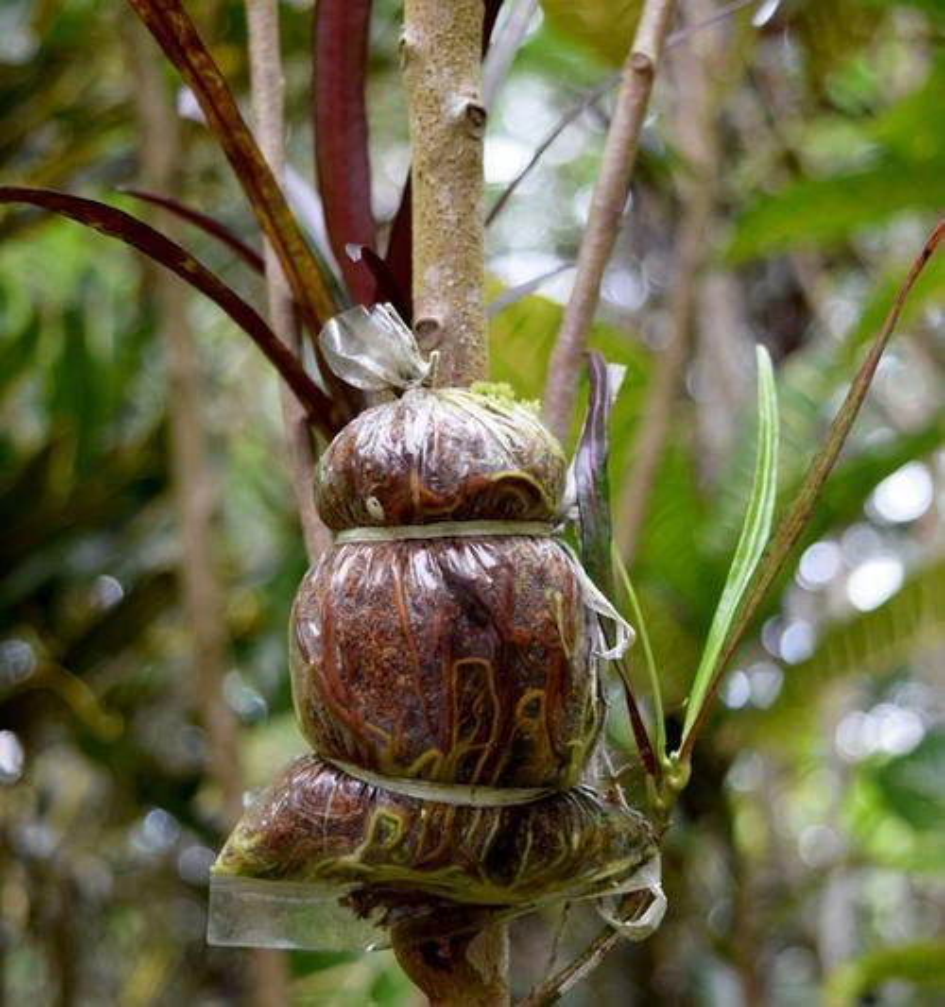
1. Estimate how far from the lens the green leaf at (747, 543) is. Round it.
0.62 m
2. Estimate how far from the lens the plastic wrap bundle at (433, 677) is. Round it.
0.54 m
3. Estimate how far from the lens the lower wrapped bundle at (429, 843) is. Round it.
0.54 m
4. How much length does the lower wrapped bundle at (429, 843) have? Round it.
0.12 m
